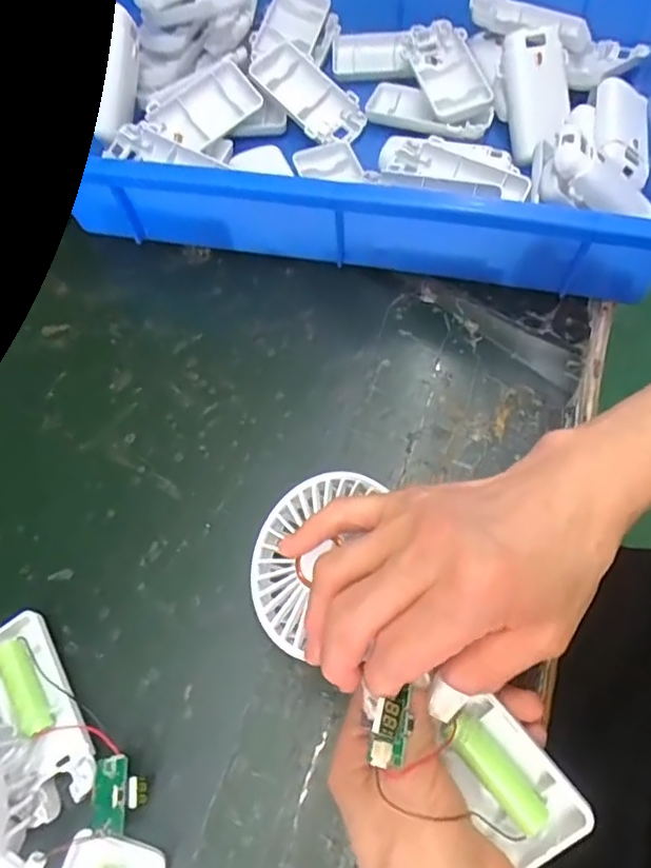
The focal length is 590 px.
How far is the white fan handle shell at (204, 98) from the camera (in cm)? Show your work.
Opposite edges: (158, 132), (246, 75)
Real size ~ 8.0 cm
Size in pixels = sqrt((246 - 158)**2 + (132 - 75)**2) = 105 px
Distance from the camera = focal length * real size / size in pixels = 590 * 8.0 / 105 = 45.0 cm
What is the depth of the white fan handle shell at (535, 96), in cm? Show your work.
Opposite edges: (514, 31), (530, 163)
Real size ~ 9.8 cm
Size in pixels = sqrt((530 - 514)**2 + (163 - 31)**2) = 133 px
Distance from the camera = focal length * real size / size in pixels = 590 * 9.8 / 133 = 43.5 cm
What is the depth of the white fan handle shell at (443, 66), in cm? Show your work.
Opposite edges: (421, 26), (467, 121)
Real size ~ 8.3 cm
Size in pixels = sqrt((467 - 421)**2 + (121 - 26)**2) = 106 px
Distance from the camera = focal length * real size / size in pixels = 590 * 8.3 / 106 = 46.2 cm
